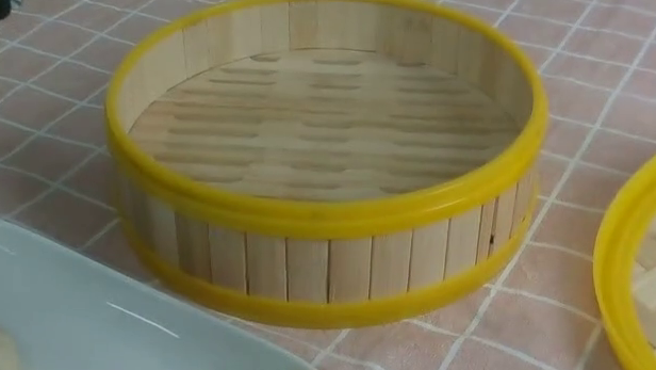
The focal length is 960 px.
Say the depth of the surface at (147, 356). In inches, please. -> It's roughly 16.7 inches from the lens.
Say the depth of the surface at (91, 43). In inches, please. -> It's roughly 28.2 inches from the lens.
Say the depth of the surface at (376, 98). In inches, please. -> It's roughly 22.7 inches from the lens.
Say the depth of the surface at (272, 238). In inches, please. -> It's roughly 16.9 inches from the lens.
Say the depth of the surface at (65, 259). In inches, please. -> It's roughly 18.5 inches from the lens.
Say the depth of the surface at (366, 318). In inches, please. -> It's roughly 18.0 inches from the lens.
